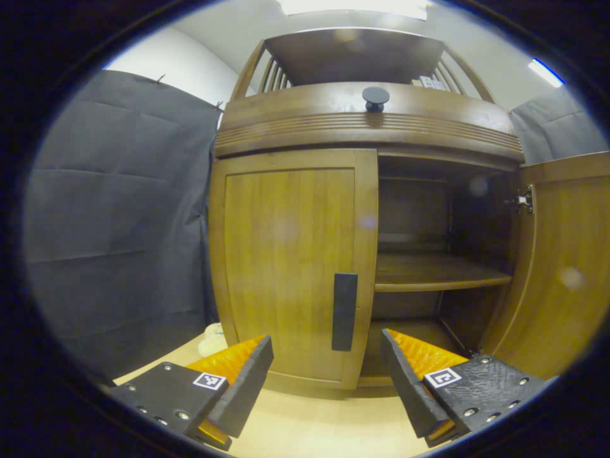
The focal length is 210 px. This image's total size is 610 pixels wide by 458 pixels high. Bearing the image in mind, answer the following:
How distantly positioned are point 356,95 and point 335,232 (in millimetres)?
205

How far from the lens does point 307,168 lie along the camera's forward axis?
222mm

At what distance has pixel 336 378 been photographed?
0.754ft

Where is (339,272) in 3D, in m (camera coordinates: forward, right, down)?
(0.221, 0.039, 0.056)

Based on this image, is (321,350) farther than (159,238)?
No

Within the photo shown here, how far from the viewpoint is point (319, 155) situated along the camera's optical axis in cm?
21.7

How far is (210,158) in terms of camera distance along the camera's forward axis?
0.769 metres

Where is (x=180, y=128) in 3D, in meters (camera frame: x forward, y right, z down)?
(0.622, -0.518, -0.468)

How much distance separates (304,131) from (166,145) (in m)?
0.660

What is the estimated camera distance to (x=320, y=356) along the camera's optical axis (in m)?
0.231

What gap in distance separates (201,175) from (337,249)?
2.400 ft

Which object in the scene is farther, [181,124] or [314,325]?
[181,124]

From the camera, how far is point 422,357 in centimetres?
7.9

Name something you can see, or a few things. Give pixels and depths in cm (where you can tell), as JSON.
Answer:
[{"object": "black vertical handle", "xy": [344, 312], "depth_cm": 22.1}, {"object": "shelf", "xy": [440, 277]}, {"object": "brown shoe cabinet", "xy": [357, 121], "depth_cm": 20.7}, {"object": "black round knob", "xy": [375, 97]}]

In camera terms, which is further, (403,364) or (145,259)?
(145,259)

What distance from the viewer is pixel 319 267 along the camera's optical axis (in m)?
0.224

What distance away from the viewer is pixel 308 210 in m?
0.223

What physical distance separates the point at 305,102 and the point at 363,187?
0.148 m
